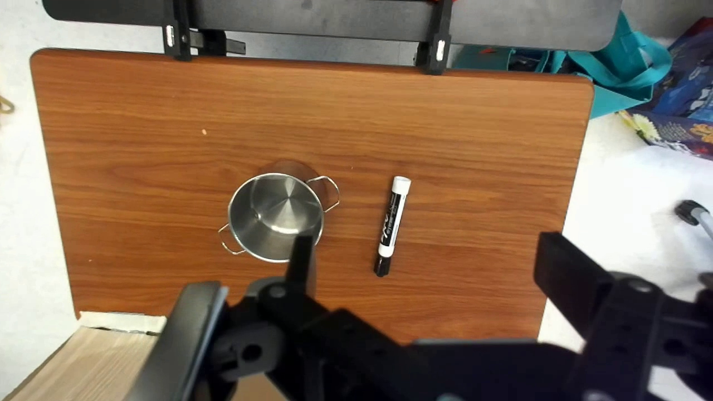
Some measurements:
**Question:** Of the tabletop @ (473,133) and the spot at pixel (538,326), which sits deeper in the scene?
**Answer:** The spot at pixel (538,326)

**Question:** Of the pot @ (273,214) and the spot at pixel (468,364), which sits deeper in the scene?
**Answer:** The pot @ (273,214)

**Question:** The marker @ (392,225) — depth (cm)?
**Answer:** Roughly 46.7 centimeters

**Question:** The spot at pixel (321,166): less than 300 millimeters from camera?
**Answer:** No

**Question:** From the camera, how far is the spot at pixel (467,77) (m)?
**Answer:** Roughly 0.422 meters

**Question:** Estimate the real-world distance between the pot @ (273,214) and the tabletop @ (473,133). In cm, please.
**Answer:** Roughly 24.4 centimeters

